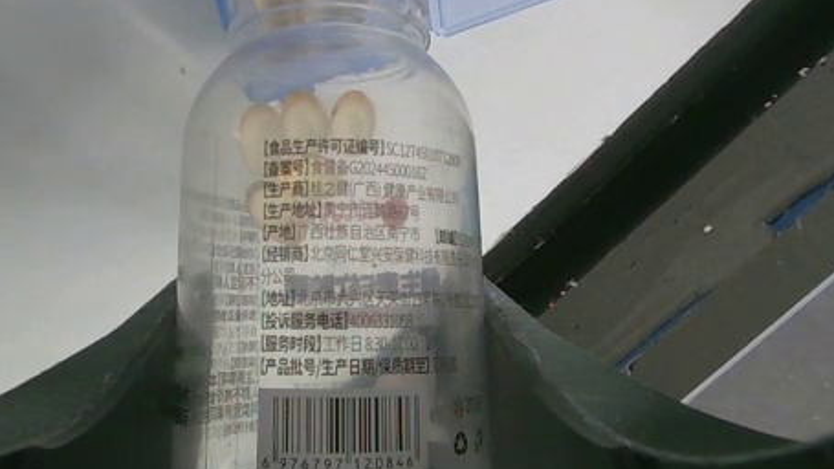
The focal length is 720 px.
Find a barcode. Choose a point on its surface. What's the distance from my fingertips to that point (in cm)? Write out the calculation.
Where the fingertips would meet: at (334, 276), depth ≈ 14.9 cm
Barcode: at (363, 433), depth ≈ 9.9 cm
Ahead = object depth - fingertip depth = 9.9 - 14.9 = -5.0 cm
Right of the fingertips ≈ 0.5 cm
Down from the fingertips ≈ 1.6 cm
Total distance = √(ahead² + right² + down²) = √((-5.0)² + 0.5² + 1.6²) = 5.3 cm
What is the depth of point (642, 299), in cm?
26.6
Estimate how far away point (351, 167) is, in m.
0.108
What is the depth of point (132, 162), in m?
0.168
